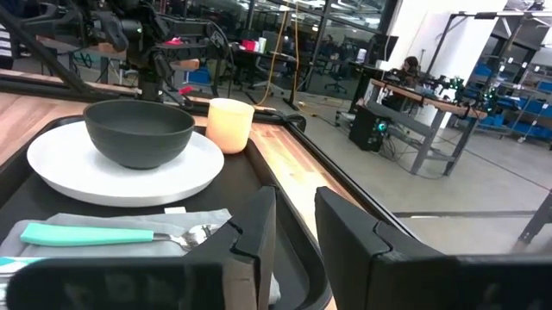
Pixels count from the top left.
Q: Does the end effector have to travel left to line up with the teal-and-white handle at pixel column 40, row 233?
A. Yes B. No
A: A
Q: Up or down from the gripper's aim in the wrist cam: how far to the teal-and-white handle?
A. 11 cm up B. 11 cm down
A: B
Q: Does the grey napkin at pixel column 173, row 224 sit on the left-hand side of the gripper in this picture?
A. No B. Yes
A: B
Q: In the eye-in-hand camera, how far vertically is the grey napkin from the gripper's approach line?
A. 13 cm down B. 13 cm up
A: A
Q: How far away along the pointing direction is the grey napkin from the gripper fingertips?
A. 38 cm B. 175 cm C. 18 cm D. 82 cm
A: C
